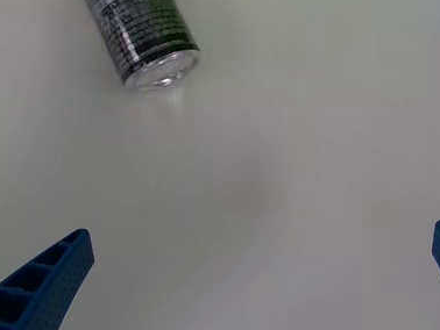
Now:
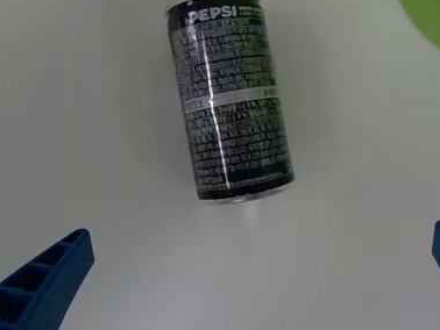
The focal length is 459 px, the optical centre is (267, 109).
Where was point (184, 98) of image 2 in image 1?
[91, 6]
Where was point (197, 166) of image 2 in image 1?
[114, 55]
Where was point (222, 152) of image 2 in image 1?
[129, 32]
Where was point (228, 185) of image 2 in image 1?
[140, 56]
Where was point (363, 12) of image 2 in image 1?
out of view
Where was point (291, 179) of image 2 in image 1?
[195, 48]
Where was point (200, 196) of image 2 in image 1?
[123, 79]
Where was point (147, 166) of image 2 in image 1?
[78, 80]
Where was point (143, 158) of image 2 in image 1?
[74, 75]
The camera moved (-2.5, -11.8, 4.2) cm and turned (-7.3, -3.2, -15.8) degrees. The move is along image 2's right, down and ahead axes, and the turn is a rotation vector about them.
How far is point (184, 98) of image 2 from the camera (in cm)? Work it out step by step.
In image 1: (91, 6)
Lens distortion: small
Without the rotation = (91, 6) rotated by (7.3, 3.2, 15.8) degrees = (156, -97)
Disparity in y = -97 − 98 = -195 px
Pixels from centre = -97 − 109 = -206 px
Depth = (focal length × move down − pixels from centre × move ahead) / disparity = (459 × (-11.8) − (-206) × 4.2) / (-195) = (-5416.2 − (-865.2)) / (-195) = -4551 / (-195) = 23.3 cm
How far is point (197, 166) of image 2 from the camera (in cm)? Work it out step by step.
In image 1: (114, 55)
Lens distortion: small
Without the rotation = (114, 55) rotated by (7.3, 3.2, 15.8) degrees = (166, -41)
Disparity in y = -41 − 166 = -207 px
Pixels from centre = -41 − 109 = -150 px
Depth = (focal length × move down − pixels from centre × move ahead) / disparity = (459 × (-11.8) − (-150) × 4.2) / (-207) = (-5416.2 − (-630)) / (-207) = -4786.2 / (-207) = 23.1 cm
